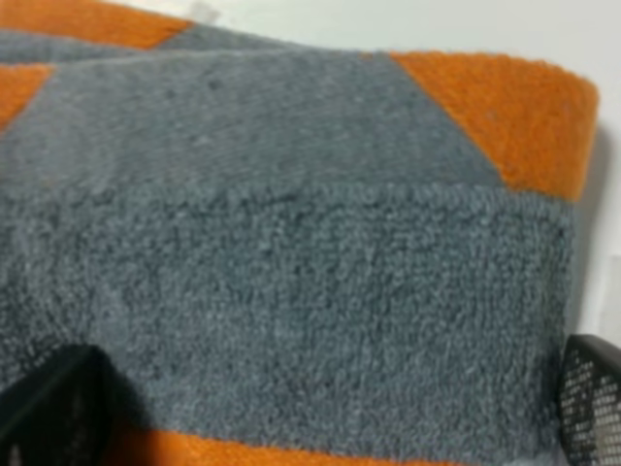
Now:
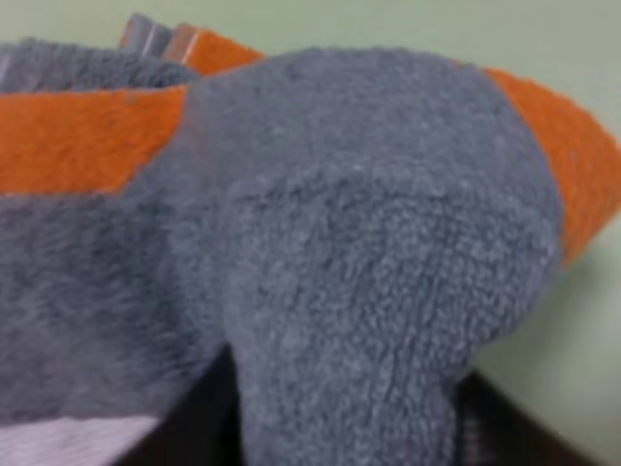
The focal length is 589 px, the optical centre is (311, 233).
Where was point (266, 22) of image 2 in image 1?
out of view
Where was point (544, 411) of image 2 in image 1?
out of view
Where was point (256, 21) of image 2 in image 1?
out of view
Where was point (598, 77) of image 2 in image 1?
out of view
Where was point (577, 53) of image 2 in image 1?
out of view
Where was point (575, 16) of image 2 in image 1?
out of view
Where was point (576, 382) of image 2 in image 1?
out of view
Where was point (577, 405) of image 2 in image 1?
out of view
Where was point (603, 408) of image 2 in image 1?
out of view
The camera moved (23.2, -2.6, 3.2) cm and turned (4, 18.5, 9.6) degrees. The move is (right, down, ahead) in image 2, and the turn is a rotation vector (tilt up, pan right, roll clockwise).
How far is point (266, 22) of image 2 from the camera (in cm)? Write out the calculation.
Match in image 1: out of view, so can't triangulate
Depth by eye ≈ 17.0 cm
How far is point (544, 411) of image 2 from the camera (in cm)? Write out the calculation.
Match in image 1: out of view, so can't triangulate
Depth by eye ≈ 16.6 cm
